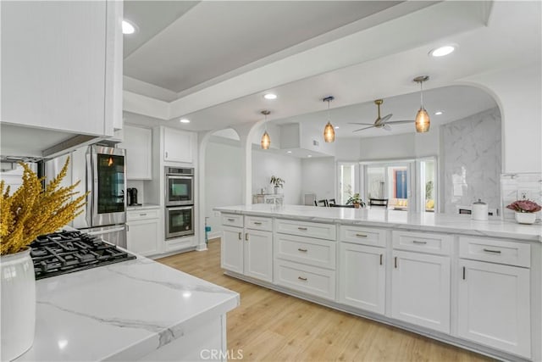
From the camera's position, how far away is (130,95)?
3.44 metres

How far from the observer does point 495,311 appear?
179cm

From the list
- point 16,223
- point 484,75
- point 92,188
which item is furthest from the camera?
point 92,188

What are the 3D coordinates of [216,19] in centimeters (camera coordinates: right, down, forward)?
(-46, -136, 222)

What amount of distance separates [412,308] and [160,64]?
136 inches

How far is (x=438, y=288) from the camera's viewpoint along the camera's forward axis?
1983 millimetres

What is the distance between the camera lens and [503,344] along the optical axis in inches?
69.2

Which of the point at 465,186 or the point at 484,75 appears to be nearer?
the point at 484,75

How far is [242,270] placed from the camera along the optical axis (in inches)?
126

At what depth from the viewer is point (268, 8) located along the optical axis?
2.09 metres

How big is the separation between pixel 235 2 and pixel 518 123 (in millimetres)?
2495

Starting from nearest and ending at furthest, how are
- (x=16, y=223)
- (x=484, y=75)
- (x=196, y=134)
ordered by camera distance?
(x=16, y=223) < (x=484, y=75) < (x=196, y=134)

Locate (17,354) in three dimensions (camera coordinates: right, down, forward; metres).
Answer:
(-0.53, 0.36, 0.55)

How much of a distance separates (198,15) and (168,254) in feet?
11.7

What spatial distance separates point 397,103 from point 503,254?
134 inches

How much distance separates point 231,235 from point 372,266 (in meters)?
1.75

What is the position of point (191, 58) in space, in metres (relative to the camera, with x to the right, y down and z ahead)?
(-0.87, -1.34, 2.88)

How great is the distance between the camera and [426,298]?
2.03m

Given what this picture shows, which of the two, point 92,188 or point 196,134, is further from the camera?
point 196,134

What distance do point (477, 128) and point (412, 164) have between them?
217 centimetres

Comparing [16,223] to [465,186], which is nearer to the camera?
[16,223]

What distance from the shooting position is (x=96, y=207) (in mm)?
3268

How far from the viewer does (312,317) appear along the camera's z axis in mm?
2395
